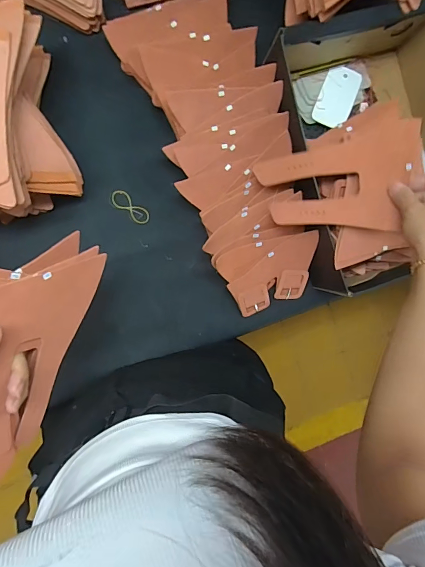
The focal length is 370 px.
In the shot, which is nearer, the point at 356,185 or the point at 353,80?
the point at 356,185

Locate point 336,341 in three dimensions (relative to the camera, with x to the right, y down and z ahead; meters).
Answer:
(0.436, 0.204, 1.318)

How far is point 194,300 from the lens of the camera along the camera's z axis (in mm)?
558

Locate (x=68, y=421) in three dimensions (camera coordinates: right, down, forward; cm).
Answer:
(-17.1, 16.2, 44.2)

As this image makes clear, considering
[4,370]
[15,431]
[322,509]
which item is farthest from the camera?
[15,431]

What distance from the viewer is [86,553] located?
201 mm

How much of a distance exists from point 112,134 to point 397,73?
1.471ft

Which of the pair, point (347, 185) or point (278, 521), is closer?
point (278, 521)

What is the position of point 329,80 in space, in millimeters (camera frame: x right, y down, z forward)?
(177, -307, 568)

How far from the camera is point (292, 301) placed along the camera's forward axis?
588 mm

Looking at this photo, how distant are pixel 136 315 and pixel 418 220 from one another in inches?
14.91

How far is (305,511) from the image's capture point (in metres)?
0.179

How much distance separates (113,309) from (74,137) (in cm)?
25.0

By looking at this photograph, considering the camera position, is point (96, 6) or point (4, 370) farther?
point (96, 6)

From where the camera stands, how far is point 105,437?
0.364 metres

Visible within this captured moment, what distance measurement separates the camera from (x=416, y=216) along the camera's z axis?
15.54 inches

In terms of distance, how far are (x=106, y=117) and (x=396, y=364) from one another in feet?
1.612

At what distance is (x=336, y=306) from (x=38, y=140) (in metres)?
1.108

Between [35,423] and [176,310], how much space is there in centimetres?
23.5

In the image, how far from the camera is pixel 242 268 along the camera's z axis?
524 millimetres

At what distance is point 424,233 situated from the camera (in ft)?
1.248

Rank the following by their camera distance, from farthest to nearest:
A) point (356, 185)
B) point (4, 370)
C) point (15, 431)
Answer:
point (356, 185)
point (15, 431)
point (4, 370)

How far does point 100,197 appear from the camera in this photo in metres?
0.534
